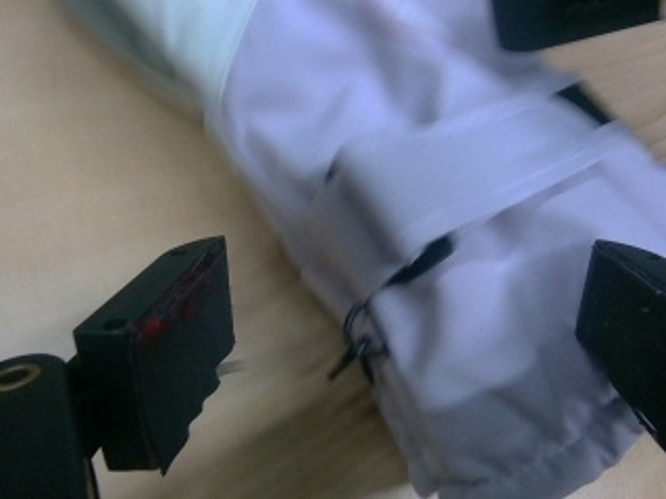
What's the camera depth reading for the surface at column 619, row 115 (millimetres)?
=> 235
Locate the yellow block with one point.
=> Yellow block not found
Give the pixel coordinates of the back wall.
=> Not visible
